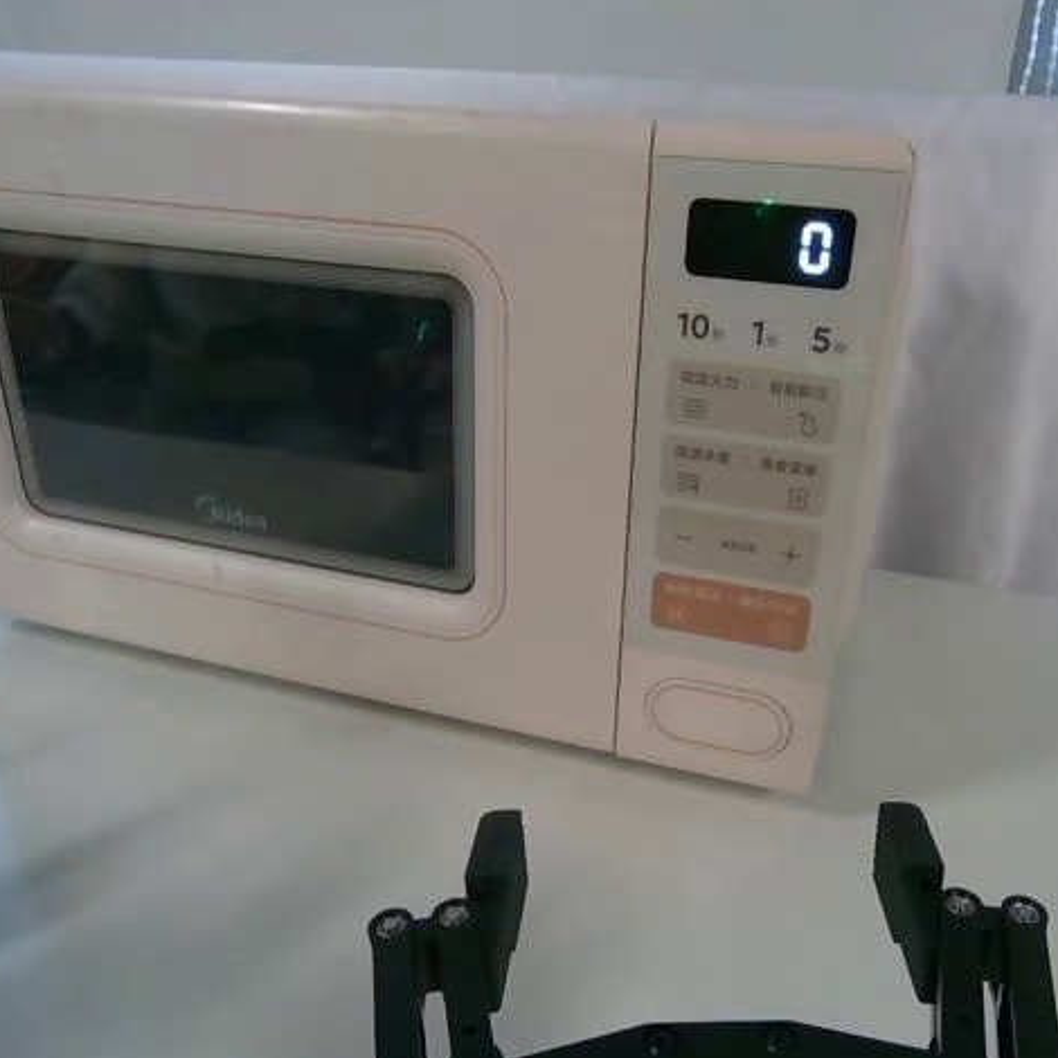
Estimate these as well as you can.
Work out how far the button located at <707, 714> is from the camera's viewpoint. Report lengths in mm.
I'd estimate 346 millimeters.

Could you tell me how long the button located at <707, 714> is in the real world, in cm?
Approximately 6 centimeters.

